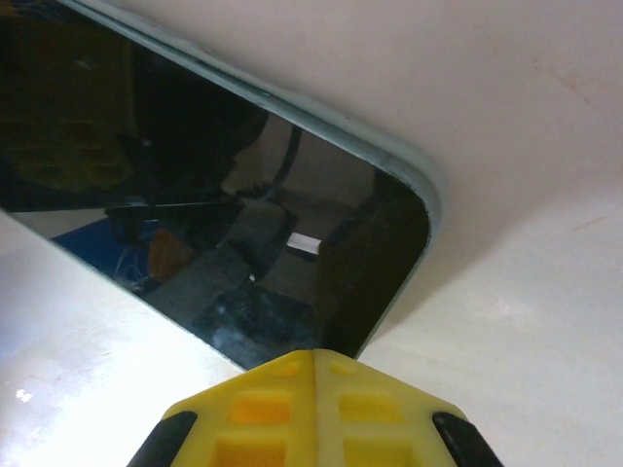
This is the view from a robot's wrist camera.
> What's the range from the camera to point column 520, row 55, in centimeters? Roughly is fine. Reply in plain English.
Point column 520, row 55 appears at a camera distance of 7 centimeters.
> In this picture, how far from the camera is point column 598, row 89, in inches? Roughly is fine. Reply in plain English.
From the viewpoint of this photo, point column 598, row 89 is 3 inches away.
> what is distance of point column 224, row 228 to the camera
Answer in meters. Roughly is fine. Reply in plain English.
The distance from the camera to point column 224, row 228 is 0.10 meters.
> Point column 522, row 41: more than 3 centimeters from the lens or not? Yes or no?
yes
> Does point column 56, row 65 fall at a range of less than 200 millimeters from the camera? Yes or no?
yes
